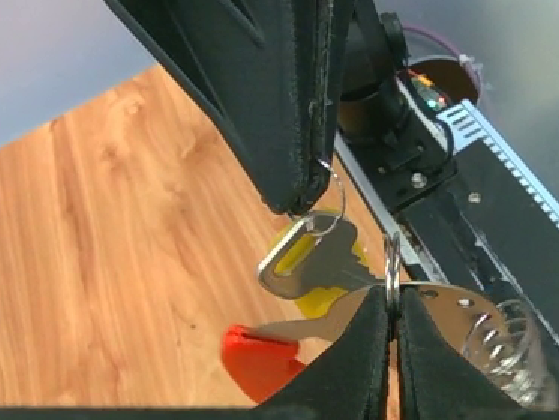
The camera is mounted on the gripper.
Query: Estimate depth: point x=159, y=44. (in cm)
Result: approximately 16.0 cm
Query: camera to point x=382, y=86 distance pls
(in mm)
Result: approximately 525 mm
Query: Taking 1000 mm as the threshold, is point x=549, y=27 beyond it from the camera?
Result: no
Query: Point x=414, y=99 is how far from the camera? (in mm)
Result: approximately 602 mm
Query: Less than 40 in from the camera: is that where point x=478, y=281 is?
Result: yes
